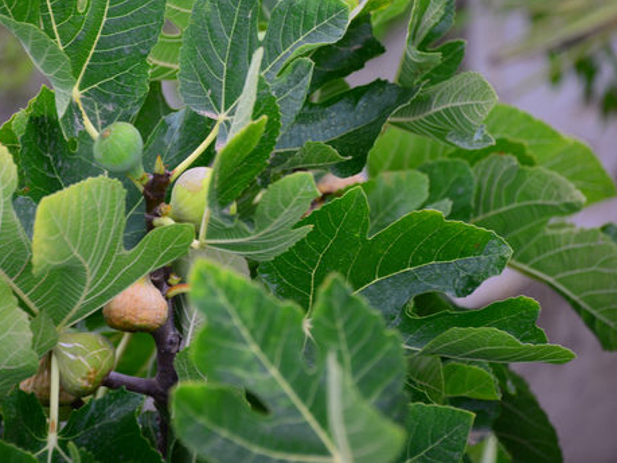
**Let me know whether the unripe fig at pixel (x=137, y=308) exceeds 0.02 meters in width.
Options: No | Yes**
Yes

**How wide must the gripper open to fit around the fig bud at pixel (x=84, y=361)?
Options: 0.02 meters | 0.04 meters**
0.04 meters

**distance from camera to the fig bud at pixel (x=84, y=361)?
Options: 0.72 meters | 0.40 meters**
0.72 meters

